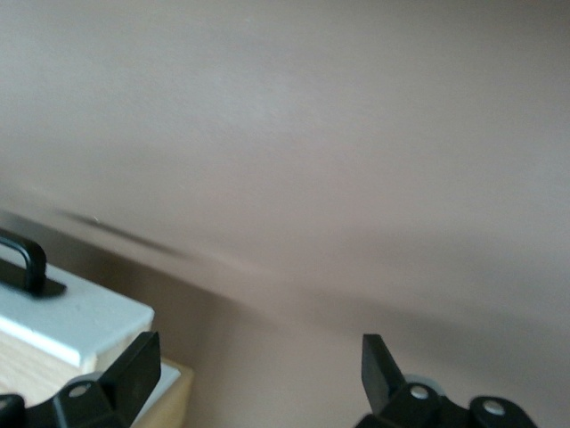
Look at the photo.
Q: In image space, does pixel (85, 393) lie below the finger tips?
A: Yes
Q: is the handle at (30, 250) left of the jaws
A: Yes
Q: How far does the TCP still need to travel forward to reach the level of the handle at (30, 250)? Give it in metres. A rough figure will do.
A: 0.11 m
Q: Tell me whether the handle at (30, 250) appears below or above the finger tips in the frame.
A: Above
